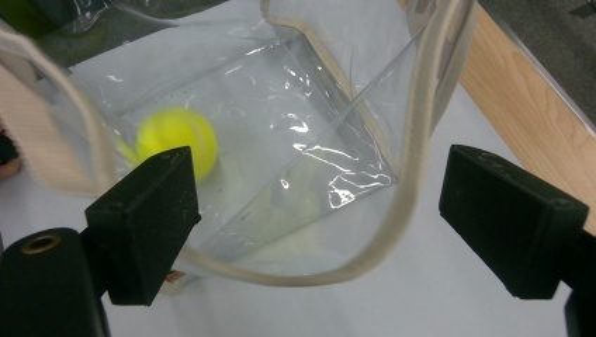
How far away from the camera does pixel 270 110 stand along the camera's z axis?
33.1cm

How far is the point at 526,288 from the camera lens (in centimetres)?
7.1

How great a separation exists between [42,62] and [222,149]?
0.168 m

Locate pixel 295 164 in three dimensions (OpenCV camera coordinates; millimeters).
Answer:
(-1, -4, 310)

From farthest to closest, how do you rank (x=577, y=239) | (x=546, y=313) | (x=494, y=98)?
(x=494, y=98) > (x=546, y=313) > (x=577, y=239)

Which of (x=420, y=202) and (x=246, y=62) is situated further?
(x=246, y=62)

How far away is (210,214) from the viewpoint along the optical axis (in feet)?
0.987

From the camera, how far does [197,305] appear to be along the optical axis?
0.911 ft

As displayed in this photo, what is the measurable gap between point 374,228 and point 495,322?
129 millimetres

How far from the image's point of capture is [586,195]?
0.298 meters

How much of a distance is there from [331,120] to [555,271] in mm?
265

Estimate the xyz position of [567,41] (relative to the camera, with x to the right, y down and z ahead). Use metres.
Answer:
(1.077, -0.510, 1.209)

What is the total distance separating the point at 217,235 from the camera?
0.294m

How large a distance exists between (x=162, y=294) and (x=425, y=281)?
9.49 inches

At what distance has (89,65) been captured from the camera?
34.5 cm

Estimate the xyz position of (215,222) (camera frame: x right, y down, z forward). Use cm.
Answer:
(-7.9, 5.2, 29.8)

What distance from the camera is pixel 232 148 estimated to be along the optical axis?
320 millimetres

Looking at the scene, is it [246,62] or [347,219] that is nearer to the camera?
[347,219]

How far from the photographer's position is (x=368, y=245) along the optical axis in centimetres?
28.5

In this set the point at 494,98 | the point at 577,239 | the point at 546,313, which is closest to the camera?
the point at 577,239

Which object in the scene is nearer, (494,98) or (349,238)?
(349,238)

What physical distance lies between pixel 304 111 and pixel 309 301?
0.618ft

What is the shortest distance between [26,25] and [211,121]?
243 millimetres
